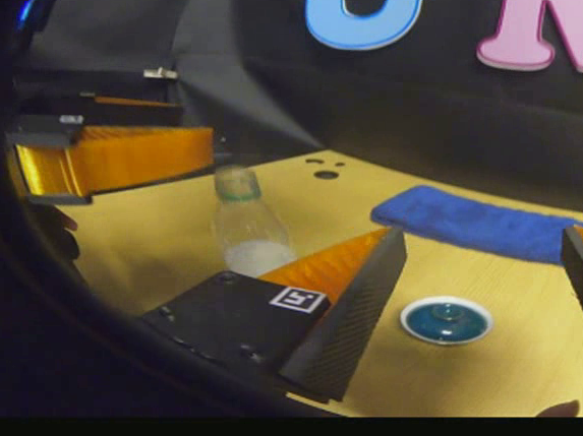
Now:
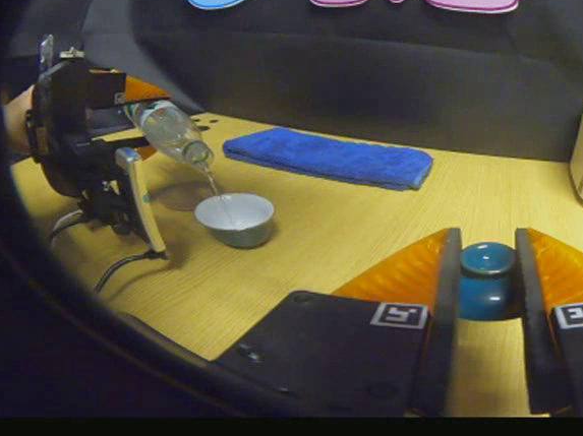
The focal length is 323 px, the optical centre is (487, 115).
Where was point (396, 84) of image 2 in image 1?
[572, 154]
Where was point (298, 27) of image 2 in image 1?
[460, 84]
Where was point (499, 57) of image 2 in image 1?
out of view
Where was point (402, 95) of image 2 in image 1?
[577, 165]
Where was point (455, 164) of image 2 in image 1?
out of view
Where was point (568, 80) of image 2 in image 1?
out of view
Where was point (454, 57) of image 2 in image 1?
out of view
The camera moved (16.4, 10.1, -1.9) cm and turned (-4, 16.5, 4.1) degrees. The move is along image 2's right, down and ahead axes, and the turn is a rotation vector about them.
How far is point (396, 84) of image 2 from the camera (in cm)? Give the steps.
In image 1: (572, 154)
Lens distortion: too large to triangulate
Depth by eye ≈ 60.0 cm
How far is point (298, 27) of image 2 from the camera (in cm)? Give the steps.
In image 1: (460, 84)
Lens distortion: too large to triangulate
Depth by eye ≈ 55.6 cm
